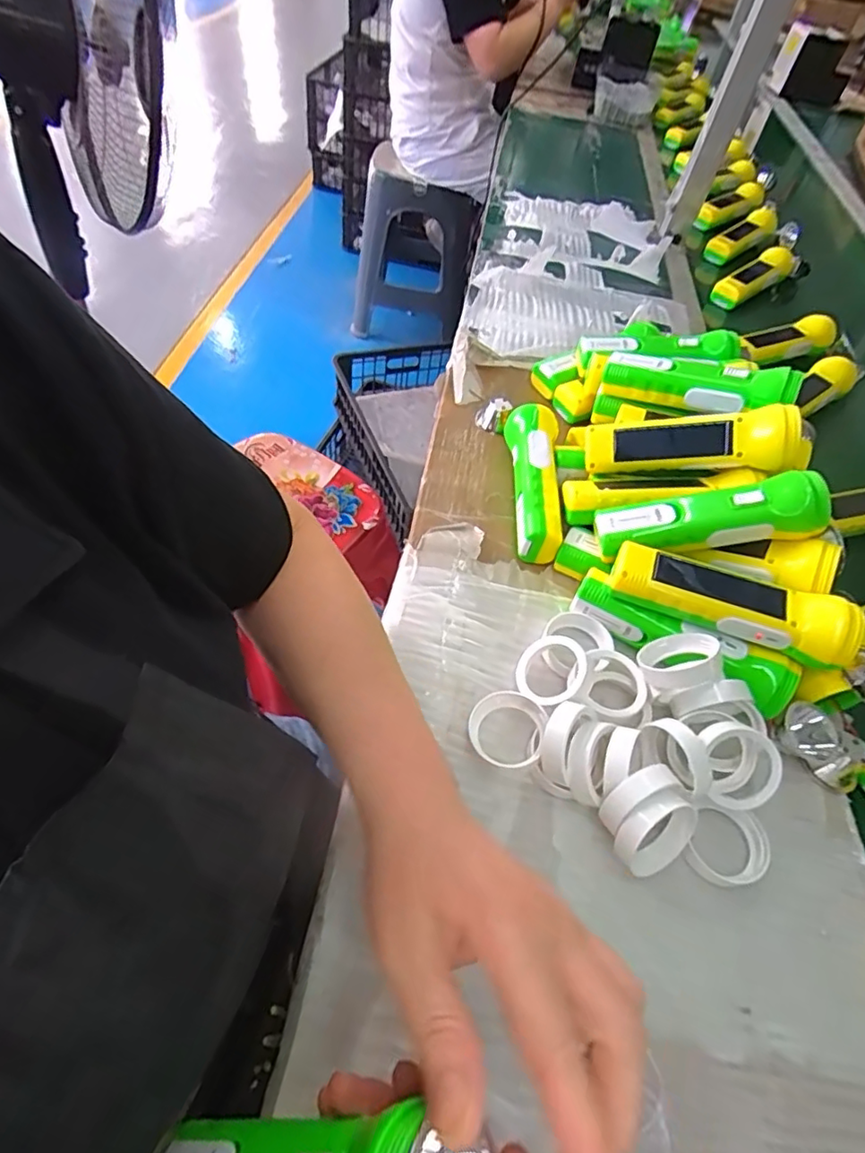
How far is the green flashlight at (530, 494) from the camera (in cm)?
52.6
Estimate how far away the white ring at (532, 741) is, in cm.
39.2
